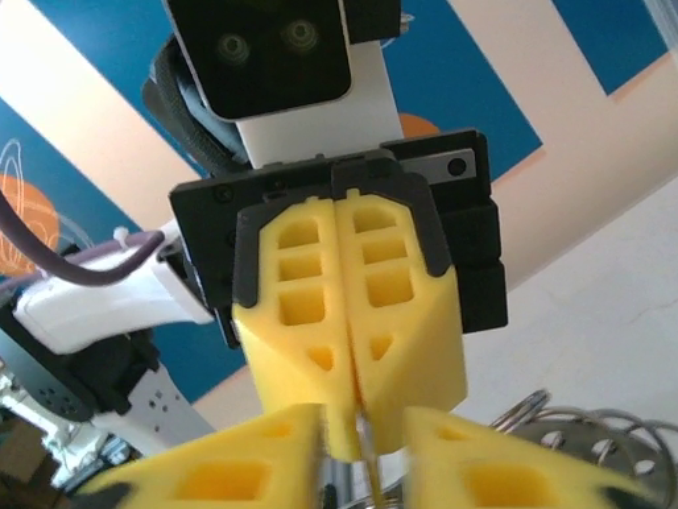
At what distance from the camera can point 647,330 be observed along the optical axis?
0.551 metres

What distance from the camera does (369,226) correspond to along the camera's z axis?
5.29 inches

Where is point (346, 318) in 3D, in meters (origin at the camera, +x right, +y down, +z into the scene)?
(0.002, 0.013, 0.109)

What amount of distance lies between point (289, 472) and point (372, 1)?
4.43 inches

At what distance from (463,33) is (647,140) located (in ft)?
1.057

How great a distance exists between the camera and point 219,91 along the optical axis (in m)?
0.141

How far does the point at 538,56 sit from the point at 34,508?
3085 mm

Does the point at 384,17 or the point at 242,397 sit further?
the point at 242,397

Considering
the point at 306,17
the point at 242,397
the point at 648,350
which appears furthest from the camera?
the point at 242,397

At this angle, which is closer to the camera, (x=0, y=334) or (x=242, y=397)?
(x=0, y=334)

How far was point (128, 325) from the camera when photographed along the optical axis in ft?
1.199

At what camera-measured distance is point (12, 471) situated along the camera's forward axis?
8.586 feet

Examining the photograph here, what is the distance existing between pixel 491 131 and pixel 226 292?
641mm

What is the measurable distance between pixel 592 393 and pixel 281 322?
0.529 metres

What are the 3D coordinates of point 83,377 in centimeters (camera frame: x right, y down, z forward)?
(-20.6, 10.0, 42.7)

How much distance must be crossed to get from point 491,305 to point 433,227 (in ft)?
0.202

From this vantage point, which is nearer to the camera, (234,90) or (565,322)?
(234,90)

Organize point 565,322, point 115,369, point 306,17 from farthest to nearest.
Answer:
1. point 565,322
2. point 115,369
3. point 306,17

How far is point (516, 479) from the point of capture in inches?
2.81

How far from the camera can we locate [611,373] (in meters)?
0.541

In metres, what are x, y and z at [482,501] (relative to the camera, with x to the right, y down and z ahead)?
(0.019, 0.033, 0.069)

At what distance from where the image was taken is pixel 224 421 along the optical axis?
36.88 inches

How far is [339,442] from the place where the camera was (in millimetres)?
99
